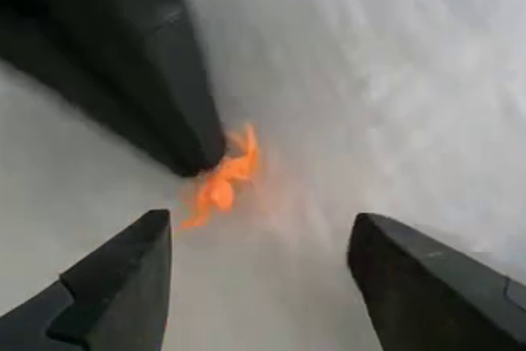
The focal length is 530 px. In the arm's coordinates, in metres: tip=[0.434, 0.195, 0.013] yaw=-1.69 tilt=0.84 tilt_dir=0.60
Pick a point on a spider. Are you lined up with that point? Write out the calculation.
Spider: pixel (223, 181)
Going straight down, the gripper lands at: (311, 246)
Error right in the picture ≈ -0.023 m
Error up in the picture ≈ 0.017 m
Picture right, in the arm's axes = (cos(yaw), sin(yaw)) = (cos(-1.69), sin(-1.69)) = (-0.119, -0.993)
Picture up, in the arm's axes = (-sin(yaw), cos(yaw)) = (0.993, -0.119)
Move = error right × picture right + error up × picture up = -0.023 × (-0.119, -0.993) + 0.017 × (0.993, -0.119) = (0.020, 0.021) m
Goal = tip + move = (0.434, 0.195) + (0.020, 0.021) = (0.454, 0.216) m
Distance to move = √(0.020² + 0.021²) = 0.029 m
Lined up (within 0.02 m)? 0.029 ≥ 0.02, so no
